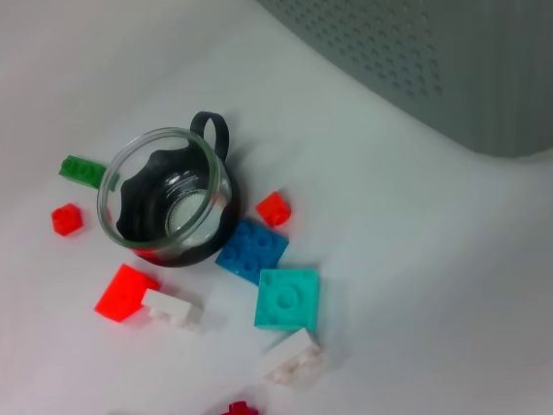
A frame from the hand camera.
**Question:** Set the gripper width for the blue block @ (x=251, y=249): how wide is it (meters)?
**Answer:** Approximately 0.032 meters.

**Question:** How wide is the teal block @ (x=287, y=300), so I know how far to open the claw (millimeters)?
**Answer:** Approximately 34 millimeters.

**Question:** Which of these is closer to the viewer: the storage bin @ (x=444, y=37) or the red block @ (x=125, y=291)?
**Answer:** The storage bin.

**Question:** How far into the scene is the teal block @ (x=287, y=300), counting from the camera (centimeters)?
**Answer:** Approximately 31.4 centimeters.

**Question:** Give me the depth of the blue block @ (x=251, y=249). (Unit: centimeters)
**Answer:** Approximately 33.5 centimeters.

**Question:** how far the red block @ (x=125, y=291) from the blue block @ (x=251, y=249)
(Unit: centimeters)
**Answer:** Approximately 7.9 centimeters.

